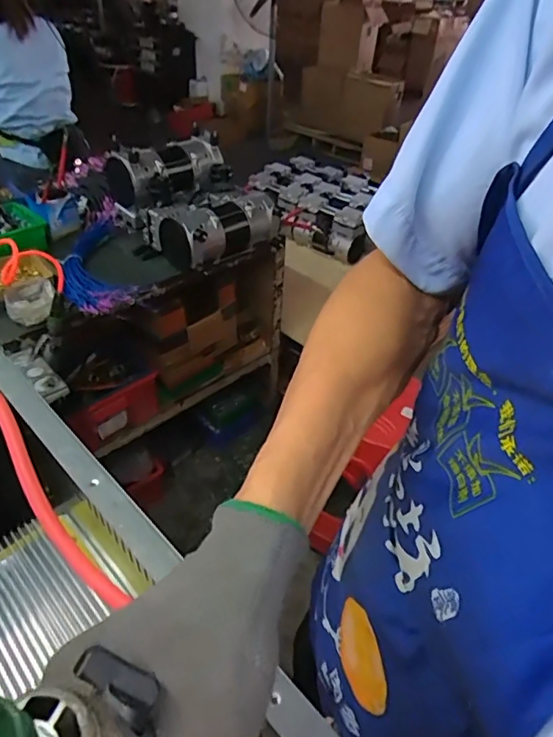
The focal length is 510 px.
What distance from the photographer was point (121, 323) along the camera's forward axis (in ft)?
3.766

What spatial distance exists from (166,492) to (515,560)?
1553 mm

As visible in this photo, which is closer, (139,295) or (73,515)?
(73,515)

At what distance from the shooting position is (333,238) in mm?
2163

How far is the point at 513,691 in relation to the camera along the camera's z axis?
0.222 metres

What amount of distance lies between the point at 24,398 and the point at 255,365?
3.850 feet

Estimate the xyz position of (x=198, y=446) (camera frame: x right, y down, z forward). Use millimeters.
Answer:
(-269, 268, 1772)

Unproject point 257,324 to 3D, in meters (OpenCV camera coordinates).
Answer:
(-0.061, -0.144, 1.635)

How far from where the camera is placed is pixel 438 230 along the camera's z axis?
1.053ft

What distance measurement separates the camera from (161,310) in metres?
1.211

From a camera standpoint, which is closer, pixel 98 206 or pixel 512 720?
pixel 512 720

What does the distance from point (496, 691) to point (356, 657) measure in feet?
0.734

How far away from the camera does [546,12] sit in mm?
234

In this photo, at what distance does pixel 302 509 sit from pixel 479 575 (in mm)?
92

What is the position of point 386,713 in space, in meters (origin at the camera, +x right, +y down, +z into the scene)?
(0.084, 0.261, 0.397)

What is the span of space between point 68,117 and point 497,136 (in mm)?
2211

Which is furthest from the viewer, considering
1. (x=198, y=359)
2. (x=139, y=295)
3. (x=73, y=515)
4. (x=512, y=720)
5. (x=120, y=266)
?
(x=198, y=359)

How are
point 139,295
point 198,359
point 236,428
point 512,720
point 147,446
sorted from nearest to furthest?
point 512,720 < point 139,295 < point 198,359 < point 147,446 < point 236,428

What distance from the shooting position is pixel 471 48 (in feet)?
0.934

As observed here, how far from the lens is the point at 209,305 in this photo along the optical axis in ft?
4.461

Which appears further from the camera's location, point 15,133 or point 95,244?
point 15,133

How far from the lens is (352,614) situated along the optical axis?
1.445 feet

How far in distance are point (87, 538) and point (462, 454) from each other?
1.630 feet
